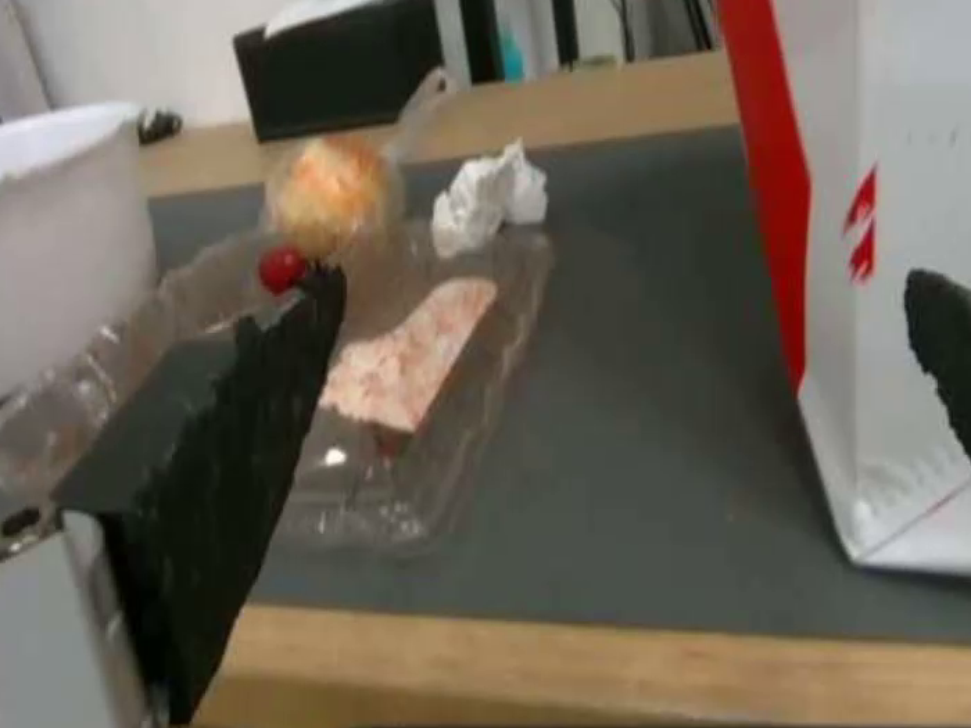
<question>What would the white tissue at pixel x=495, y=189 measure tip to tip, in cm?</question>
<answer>8.3</answer>
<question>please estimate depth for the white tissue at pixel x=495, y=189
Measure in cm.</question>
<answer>44.4</answer>
